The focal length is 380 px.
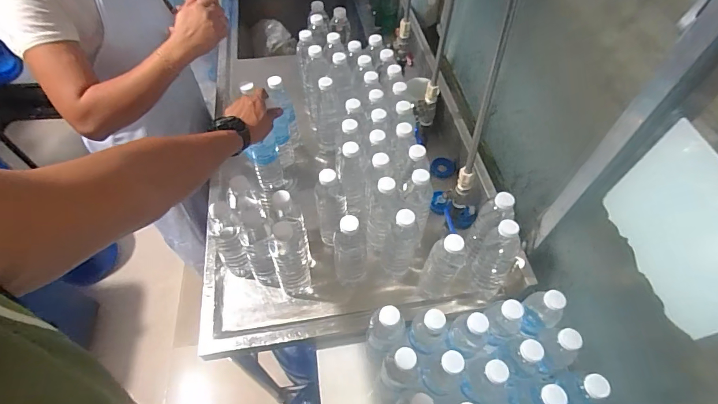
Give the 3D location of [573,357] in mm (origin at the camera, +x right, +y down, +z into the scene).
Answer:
(342, 247, 609)

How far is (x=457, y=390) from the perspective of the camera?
0.61 meters

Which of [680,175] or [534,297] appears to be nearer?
[680,175]

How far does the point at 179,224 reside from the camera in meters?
1.22

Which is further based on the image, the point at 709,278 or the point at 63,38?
the point at 63,38

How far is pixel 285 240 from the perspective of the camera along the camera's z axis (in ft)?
2.05

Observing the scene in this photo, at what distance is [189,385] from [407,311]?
1.17 meters

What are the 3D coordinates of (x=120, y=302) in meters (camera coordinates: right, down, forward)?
(-1.008, 0.424, 1.621)

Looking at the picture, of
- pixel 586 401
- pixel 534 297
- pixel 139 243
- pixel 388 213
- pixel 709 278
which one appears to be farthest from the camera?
pixel 139 243

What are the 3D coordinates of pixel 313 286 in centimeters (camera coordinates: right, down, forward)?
(-9.3, 17.4, 78.7)

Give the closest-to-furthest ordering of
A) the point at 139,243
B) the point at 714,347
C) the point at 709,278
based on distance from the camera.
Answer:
the point at 709,278 < the point at 714,347 < the point at 139,243

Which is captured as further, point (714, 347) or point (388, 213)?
point (388, 213)

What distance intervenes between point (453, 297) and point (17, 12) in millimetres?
933

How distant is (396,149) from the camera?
748mm

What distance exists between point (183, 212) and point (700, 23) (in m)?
1.23

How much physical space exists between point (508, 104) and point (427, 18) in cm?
57.9

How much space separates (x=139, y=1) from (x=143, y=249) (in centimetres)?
117.2

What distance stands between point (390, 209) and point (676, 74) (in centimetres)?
46.3

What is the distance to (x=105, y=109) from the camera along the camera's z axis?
2.339ft

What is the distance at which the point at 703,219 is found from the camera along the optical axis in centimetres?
42.9

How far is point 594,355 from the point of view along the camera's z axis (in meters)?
0.59

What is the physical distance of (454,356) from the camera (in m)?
0.56

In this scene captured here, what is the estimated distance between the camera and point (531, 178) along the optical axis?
0.80 metres
